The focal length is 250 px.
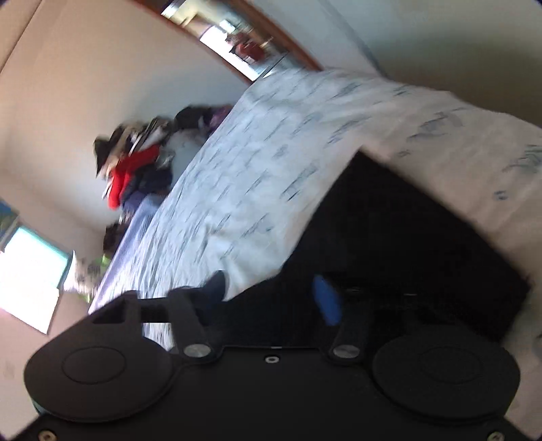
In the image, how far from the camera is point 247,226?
24.6 centimetres

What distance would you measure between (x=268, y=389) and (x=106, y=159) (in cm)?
255.8

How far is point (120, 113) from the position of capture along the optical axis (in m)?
2.094

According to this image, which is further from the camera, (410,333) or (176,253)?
(176,253)

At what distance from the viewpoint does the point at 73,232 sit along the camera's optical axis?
2.505 m

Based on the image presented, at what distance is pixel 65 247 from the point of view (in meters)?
2.306

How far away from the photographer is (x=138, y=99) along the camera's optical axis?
81.63 inches

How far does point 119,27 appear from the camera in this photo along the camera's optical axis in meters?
1.583

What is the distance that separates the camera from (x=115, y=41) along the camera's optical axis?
5.420 feet

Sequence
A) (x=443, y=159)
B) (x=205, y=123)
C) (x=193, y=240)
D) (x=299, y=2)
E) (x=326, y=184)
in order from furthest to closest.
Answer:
(x=205, y=123) > (x=299, y=2) > (x=193, y=240) > (x=326, y=184) > (x=443, y=159)

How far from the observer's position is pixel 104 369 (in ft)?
0.138

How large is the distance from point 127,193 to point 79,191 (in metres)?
1.257

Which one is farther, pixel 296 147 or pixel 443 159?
pixel 296 147

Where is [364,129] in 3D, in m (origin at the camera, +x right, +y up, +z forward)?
(0.070, 0.069, 0.178)

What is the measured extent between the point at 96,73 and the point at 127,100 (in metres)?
0.519

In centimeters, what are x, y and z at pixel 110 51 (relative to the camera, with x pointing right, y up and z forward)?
(-162.4, 166.3, 169.5)

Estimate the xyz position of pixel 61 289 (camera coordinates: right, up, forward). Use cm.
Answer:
(-226.8, -75.6, 190.7)

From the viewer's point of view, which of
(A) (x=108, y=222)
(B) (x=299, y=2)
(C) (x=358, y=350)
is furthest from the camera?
(A) (x=108, y=222)

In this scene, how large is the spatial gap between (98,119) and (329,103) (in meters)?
2.785

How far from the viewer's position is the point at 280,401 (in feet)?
0.138

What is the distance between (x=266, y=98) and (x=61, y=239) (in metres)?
3.276

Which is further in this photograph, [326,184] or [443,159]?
[326,184]

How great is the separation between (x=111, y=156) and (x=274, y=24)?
70.20 inches
